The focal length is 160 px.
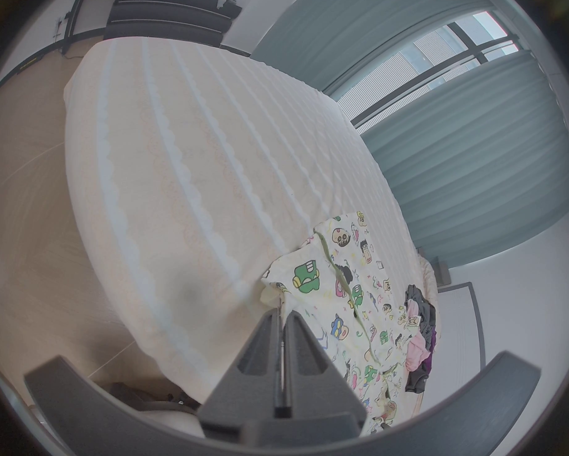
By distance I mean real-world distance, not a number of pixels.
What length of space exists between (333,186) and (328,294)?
0.859 feet

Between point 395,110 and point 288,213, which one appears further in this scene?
point 395,110

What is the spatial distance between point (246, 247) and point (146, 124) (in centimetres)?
20.0

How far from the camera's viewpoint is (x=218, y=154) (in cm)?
19.6

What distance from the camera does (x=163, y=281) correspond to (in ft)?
0.374

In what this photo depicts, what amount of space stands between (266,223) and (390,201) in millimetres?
1020

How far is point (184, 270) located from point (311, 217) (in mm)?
216

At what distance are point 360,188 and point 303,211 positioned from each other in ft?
1.270

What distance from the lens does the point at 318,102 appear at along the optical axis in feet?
2.235

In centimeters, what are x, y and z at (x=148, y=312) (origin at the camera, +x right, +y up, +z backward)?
(-11.5, -7.1, -10.0)

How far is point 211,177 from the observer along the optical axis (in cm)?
17.8

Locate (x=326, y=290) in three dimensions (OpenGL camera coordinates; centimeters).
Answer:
(6.6, -9.6, -23.8)

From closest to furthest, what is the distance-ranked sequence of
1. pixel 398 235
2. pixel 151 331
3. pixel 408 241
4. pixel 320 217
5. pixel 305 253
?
pixel 151 331
pixel 305 253
pixel 320 217
pixel 398 235
pixel 408 241

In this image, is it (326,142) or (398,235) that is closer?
(326,142)

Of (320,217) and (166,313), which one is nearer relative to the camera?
(166,313)

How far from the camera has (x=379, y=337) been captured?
307 millimetres

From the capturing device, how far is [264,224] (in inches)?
8.25

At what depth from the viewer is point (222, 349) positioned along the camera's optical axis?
0.401 feet

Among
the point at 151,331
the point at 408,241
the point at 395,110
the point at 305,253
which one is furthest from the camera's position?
the point at 395,110

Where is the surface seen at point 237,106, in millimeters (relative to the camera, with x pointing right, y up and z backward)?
(-89, 235, -261)

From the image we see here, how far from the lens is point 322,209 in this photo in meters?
0.317

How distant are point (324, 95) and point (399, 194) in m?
1.114

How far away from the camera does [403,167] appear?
1.230 metres
